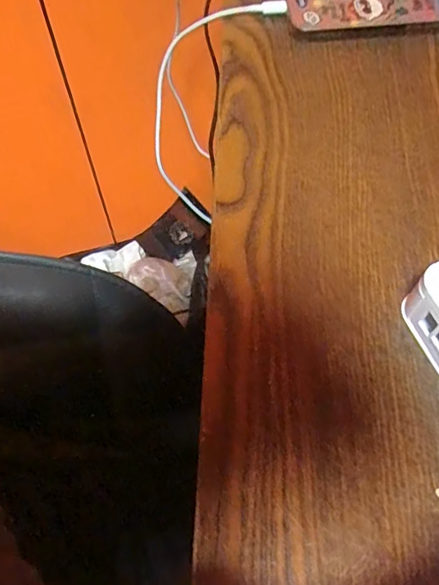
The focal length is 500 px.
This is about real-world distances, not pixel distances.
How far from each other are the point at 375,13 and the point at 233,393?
0.960ft

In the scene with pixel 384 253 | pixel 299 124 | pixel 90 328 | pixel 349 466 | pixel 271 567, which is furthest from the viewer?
pixel 90 328

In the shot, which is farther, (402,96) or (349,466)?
(402,96)

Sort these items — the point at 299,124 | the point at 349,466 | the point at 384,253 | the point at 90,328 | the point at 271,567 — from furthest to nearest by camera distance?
the point at 90,328 → the point at 299,124 → the point at 384,253 → the point at 349,466 → the point at 271,567

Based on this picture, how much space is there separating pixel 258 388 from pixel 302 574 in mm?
88

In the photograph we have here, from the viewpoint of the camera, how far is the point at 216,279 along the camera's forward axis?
28.7cm

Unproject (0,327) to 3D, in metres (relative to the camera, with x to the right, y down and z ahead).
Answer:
(-0.208, 0.034, 0.467)

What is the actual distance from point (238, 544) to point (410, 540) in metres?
0.077

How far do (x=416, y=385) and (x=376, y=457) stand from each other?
4.4cm

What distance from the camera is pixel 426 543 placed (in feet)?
0.717

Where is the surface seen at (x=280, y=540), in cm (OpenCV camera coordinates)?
(2.8, 11.2, 21.9)

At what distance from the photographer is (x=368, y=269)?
0.947ft

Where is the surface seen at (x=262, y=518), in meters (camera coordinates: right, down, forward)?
(0.020, 0.104, 0.224)

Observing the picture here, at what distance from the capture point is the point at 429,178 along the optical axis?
0.321 metres

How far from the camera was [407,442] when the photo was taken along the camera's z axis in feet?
0.792

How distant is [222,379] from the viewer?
0.259 metres

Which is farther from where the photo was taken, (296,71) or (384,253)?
(296,71)

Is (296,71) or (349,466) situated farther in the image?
(296,71)

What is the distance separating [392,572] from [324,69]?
0.312 m

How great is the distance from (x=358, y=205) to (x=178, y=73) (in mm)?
458

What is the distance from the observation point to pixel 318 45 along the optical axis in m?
0.371

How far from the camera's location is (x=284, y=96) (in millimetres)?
350

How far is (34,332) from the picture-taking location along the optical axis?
0.478 meters
